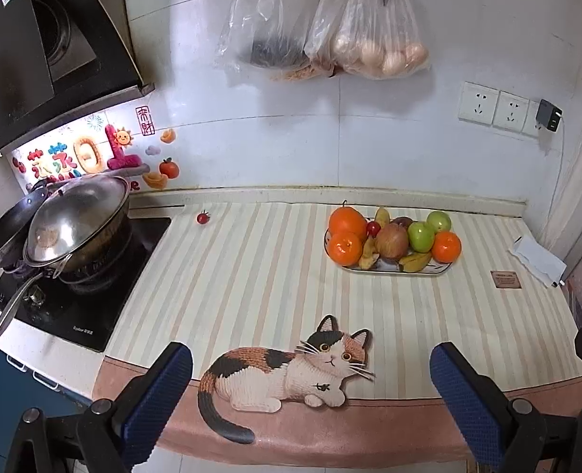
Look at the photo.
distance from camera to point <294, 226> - 67.8 centimetres
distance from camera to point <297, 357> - 44.0 centimetres
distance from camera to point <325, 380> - 40.7 centimetres
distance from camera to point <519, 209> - 63.9 centimetres
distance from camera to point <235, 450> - 35.8 centimetres
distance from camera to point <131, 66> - 44.7 centimetres
